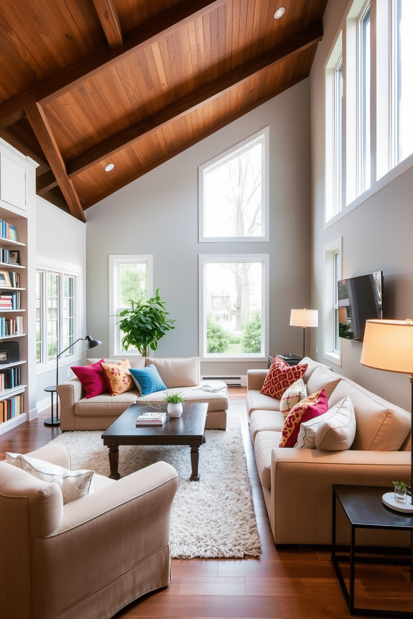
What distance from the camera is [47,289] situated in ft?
16.9

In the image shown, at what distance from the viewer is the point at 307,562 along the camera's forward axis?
1983 mm

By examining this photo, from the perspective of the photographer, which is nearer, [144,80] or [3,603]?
[3,603]

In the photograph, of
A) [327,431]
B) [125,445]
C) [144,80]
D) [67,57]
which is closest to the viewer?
[327,431]

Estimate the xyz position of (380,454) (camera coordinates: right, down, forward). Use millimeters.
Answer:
(962, 801, 2037)

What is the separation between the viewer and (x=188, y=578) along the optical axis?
1.89 metres

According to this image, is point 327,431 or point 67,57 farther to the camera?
point 67,57

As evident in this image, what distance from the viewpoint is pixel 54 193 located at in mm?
5746

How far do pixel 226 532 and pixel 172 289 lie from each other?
4.54m

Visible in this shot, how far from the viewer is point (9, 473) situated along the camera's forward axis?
142cm

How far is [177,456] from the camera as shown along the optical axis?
3307 mm

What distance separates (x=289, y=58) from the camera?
537cm

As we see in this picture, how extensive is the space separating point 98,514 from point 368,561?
1484 mm

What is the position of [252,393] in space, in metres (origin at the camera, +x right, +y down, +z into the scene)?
(0.52, 0.94, 4.09)

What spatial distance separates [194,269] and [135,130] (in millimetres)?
2327

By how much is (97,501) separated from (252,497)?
1.44 metres

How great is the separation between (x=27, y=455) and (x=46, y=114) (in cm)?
397

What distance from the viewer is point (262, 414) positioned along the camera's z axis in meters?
3.31

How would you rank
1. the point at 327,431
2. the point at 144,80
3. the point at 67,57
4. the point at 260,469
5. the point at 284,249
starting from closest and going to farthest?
the point at 327,431, the point at 260,469, the point at 67,57, the point at 144,80, the point at 284,249

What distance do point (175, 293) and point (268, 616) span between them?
5.08 m

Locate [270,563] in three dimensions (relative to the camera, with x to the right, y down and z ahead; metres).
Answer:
(0.34, 1.37, 1.98)

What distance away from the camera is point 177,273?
20.9 feet

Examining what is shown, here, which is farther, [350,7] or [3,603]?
[350,7]
